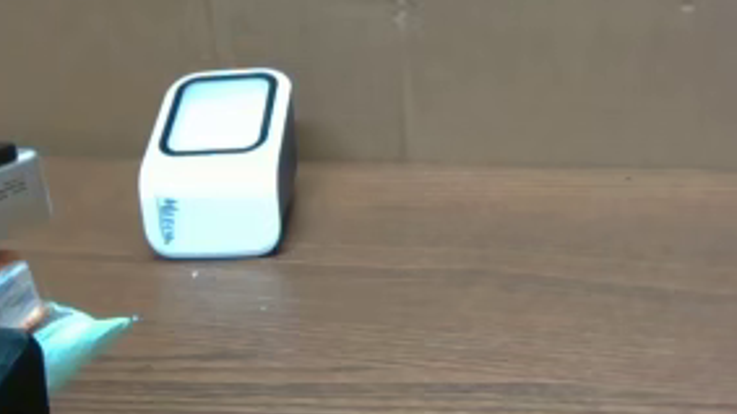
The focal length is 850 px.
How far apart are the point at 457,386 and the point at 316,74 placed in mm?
317

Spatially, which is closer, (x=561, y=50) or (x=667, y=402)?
(x=667, y=402)

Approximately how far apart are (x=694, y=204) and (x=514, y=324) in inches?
7.22

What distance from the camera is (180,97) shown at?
576mm

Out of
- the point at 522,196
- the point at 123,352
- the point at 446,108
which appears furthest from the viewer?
the point at 446,108

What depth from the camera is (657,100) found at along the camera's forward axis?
0.589 metres

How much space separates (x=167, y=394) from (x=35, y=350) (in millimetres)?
199

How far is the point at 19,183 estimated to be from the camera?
0.277 meters

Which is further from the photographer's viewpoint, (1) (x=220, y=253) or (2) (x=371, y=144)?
(2) (x=371, y=144)

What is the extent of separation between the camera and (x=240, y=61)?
660 mm

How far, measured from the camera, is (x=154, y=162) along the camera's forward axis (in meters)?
0.531

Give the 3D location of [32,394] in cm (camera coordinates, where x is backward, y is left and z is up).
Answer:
(-22.5, 9.1, -5.1)

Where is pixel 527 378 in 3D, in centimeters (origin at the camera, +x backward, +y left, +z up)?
(-40.6, -7.5, -8.2)

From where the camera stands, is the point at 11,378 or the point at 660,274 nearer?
the point at 11,378

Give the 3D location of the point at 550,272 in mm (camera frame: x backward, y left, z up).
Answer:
(-492, -104, -37)

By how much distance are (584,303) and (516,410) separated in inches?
3.82

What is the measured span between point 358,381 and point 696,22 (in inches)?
13.19

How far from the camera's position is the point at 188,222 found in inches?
20.79

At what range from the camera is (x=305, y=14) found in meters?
0.629

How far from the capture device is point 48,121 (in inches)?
29.12

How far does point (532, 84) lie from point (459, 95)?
0.174ft

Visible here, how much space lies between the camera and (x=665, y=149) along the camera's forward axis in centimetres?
60.2

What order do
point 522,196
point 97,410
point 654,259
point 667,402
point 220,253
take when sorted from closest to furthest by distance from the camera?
1. point 667,402
2. point 97,410
3. point 654,259
4. point 220,253
5. point 522,196
